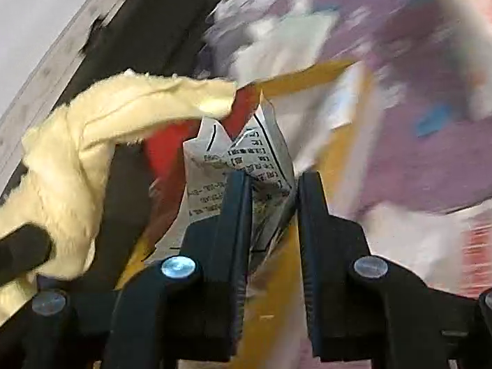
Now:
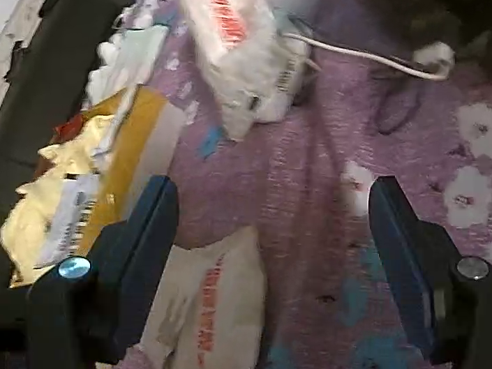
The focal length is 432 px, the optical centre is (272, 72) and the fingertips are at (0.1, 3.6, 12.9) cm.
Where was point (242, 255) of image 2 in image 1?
out of view
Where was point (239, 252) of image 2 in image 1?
out of view
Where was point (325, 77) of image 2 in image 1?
out of view
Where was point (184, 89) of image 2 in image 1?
[380, 72]
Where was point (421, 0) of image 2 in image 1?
out of view
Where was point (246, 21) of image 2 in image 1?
out of view
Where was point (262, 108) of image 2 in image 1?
out of view
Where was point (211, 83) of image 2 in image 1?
[474, 60]
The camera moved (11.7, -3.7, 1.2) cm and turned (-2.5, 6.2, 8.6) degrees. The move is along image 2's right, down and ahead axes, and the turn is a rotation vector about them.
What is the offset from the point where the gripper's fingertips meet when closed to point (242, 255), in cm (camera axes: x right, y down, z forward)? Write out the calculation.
In image 1: out of view, so can't triangulate
Depth by eye ≈ 17.3 cm
Right of the camera ≈ -1.3 cm
Down from the camera ≈ 7.8 cm
From the fingertips = (right, down, depth) - fingertips = (-1.3, 7.8, 17.3) - (0.1, 3.6, 12.9) = (-1.4, 4.2, 4.4) cm
Would the fingertips close on that exact spot? no
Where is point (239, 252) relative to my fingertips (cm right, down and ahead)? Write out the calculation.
In image 1: out of view, so can't triangulate
Depth by eye ≈ 17.6 cm
Right of the camera ≈ -1.5 cm
Down from the camera ≈ 7.8 cm
From the fingertips = (right, down, depth) - fingertips = (-1.5, 7.8, 17.6) - (0.1, 3.6, 12.9) = (-1.6, 4.2, 4.7) cm
Would the fingertips close on that exact spot? no
